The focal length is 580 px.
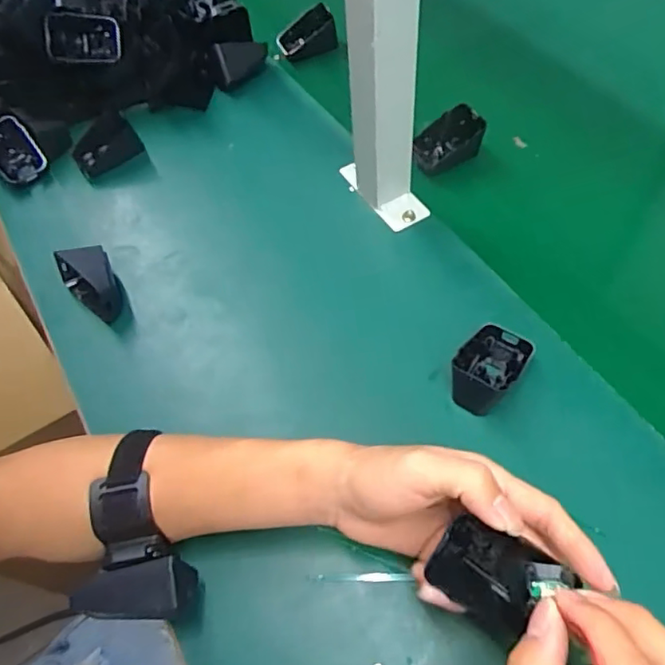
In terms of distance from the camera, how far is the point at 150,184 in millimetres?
588

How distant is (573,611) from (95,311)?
1.378 ft

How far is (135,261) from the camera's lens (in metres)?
0.53

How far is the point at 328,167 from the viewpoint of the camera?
0.59 meters

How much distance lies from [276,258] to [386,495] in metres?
0.29

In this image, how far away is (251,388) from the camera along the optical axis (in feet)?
1.56

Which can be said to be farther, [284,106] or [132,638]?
[284,106]

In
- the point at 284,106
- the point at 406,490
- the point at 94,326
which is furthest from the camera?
the point at 284,106

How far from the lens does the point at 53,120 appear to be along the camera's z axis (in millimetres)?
577

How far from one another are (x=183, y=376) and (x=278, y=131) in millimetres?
298

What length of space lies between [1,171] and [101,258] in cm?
18.5

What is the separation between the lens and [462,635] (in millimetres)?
359

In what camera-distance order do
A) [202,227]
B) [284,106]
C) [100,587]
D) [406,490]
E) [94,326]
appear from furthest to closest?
[284,106], [202,227], [94,326], [100,587], [406,490]

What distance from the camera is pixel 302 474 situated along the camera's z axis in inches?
13.65

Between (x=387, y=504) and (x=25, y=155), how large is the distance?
508 millimetres

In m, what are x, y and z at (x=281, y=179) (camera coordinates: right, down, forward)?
(-0.051, -0.155, 0.587)

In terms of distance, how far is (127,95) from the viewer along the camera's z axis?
626mm

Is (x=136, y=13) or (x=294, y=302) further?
(x=136, y=13)

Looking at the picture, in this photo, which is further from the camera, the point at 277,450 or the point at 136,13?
the point at 136,13

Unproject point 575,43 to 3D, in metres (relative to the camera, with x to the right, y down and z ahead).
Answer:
(0.301, -0.358, 0.721)

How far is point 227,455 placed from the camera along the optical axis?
0.36 metres

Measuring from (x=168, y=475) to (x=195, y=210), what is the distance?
0.983ft

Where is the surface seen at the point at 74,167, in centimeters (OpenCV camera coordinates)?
(-26.1, -16.7, 58.8)
